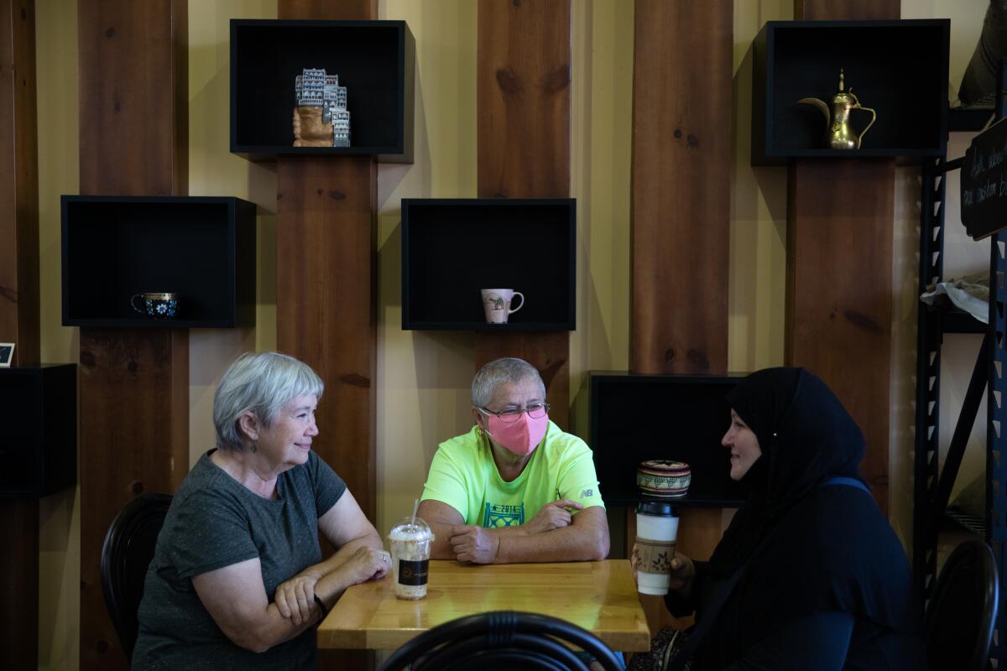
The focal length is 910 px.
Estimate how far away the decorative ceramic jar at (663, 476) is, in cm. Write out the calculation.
Opposite edges: (636, 478), (691, 478)
Actual size ≈ 18.1 cm
Apparent size = 691 - 636 = 55 px
Distance from the camera = focal length * actual size / apparent size = 910 * 18.1 / 55 = 299.5 cm
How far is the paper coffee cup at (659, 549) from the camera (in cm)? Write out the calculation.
Opposite edges: (658, 501), (652, 596)
Actual size ≈ 20.9 cm
Apparent size = sqrt((658 - 652)^2 + (596 - 501)^2) = 95 px
Distance from the camera = focal length * actual size / apparent size = 910 * 20.9 / 95 = 200.2 cm
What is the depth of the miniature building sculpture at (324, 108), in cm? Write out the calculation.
Opposite edges: (321, 69), (321, 147)
Actual size ≈ 26.6 cm
Apparent size = 147 - 69 = 78 px
Distance from the camera = focal length * actual size / apparent size = 910 * 26.6 / 78 = 310.3 cm
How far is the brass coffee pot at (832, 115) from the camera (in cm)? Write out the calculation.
Opposite edges: (815, 97), (853, 150)
Actual size ≈ 21.5 cm
Apparent size = sqrt((853 - 815)^2 + (150 - 97)^2) = 65 px
Distance from the camera = focal length * actual size / apparent size = 910 * 21.5 / 65 = 301.0 cm
